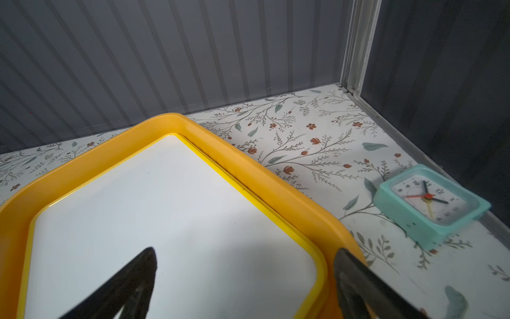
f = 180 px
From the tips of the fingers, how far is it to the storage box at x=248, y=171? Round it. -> 10cm
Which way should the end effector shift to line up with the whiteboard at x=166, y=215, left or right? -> Left
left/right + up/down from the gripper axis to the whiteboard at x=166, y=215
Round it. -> Left 8cm, down 4cm
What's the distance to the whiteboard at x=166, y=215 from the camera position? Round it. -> 18cm
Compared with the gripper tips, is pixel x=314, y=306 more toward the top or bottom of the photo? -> Bottom
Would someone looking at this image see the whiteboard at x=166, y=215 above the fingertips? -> Yes
